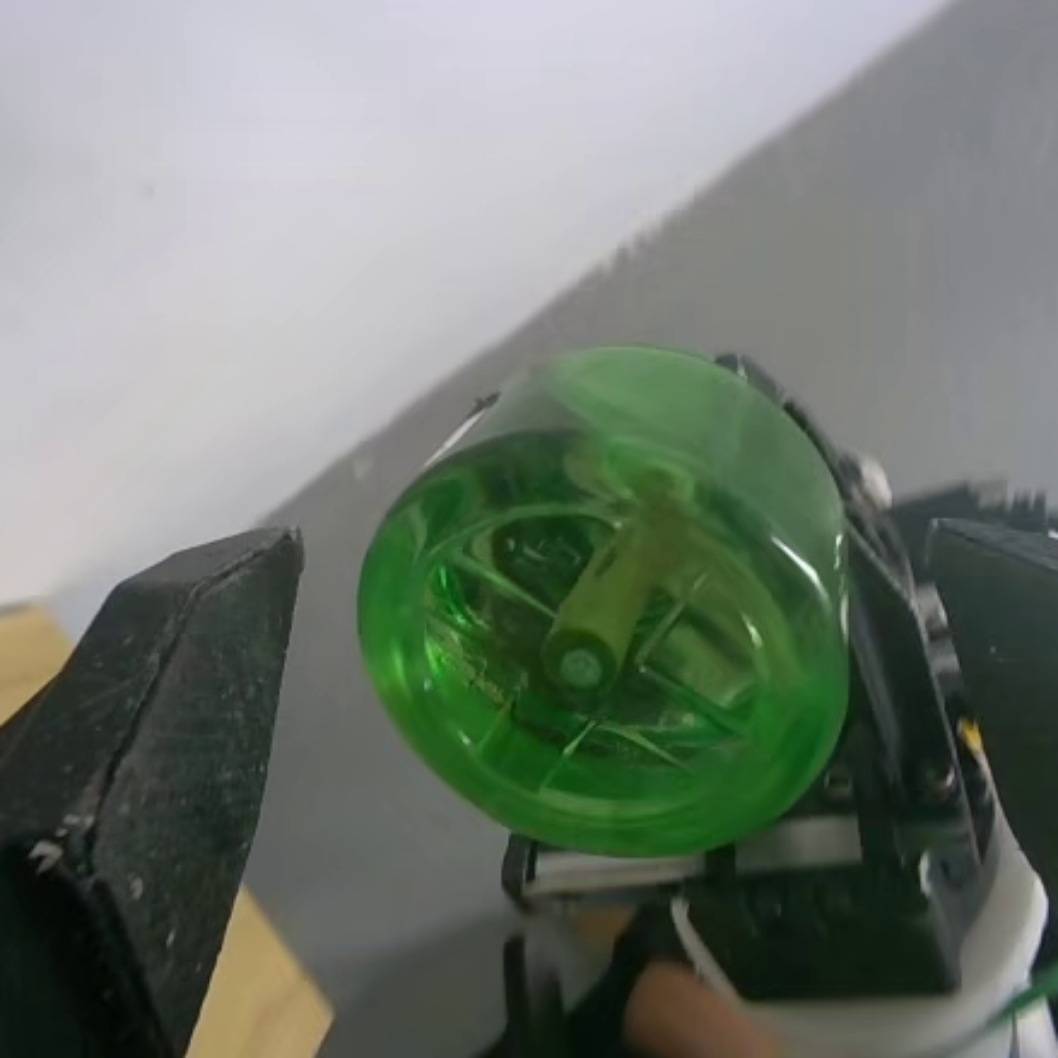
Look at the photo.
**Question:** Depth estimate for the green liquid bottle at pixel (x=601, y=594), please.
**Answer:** 88mm

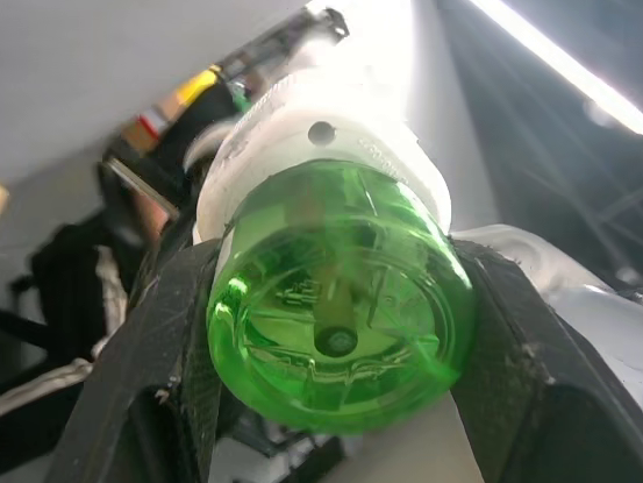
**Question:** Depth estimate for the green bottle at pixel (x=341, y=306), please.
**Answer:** 73mm

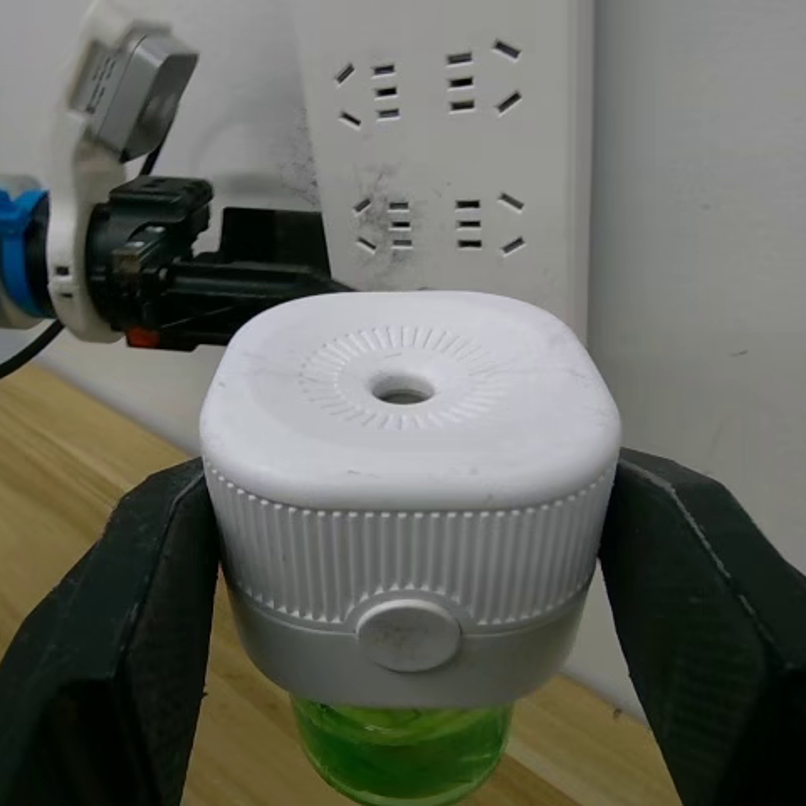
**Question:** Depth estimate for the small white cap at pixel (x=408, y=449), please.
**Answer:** 75mm

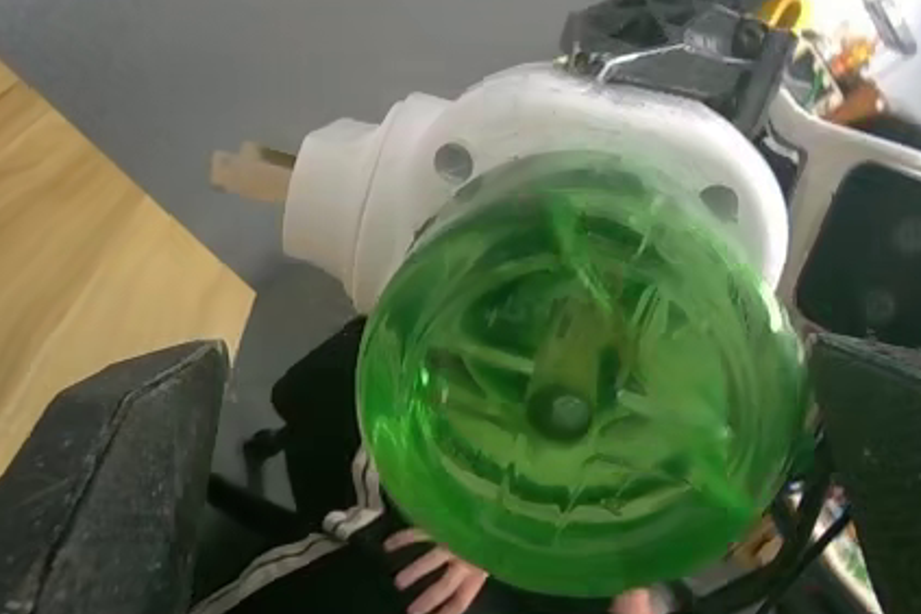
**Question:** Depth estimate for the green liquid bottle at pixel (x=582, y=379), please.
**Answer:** 100mm

